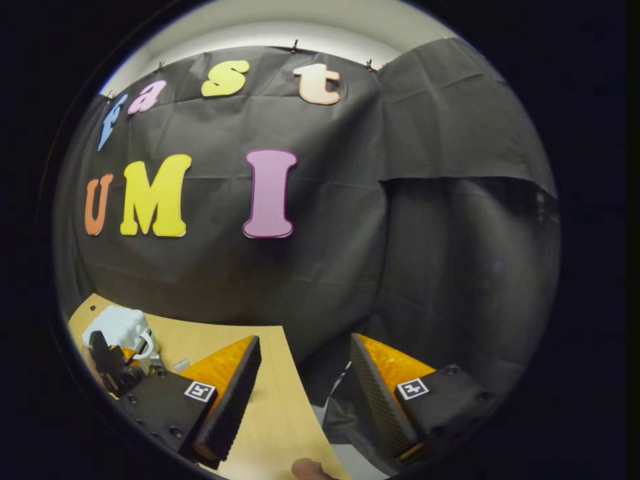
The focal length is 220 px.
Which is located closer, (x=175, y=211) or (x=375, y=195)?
(x=175, y=211)

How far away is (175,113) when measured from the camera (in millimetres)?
599

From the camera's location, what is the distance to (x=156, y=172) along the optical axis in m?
0.614

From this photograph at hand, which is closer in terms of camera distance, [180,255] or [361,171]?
[180,255]

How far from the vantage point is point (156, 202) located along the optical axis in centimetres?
62.0

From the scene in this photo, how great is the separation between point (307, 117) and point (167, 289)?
0.936m

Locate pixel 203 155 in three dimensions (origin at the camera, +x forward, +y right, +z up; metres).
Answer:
(0.661, -0.413, 0.365)

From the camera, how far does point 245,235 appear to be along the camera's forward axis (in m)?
0.731

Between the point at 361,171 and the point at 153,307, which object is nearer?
the point at 153,307

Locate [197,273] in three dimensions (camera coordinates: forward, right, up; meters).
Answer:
(0.693, -0.443, -0.130)

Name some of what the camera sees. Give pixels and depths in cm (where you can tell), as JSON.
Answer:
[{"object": "suitcase", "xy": [115, 325]}, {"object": "black cloth wall", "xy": [312, 267], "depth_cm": 84.5}]

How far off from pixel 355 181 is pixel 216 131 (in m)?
0.601

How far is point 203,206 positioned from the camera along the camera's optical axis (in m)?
0.688

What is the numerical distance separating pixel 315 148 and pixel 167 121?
63.7 centimetres

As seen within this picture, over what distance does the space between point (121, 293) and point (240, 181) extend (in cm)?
69.8

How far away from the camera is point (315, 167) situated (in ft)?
2.629

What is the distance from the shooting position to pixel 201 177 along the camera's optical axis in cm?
67.1

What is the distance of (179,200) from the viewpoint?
65.4 centimetres
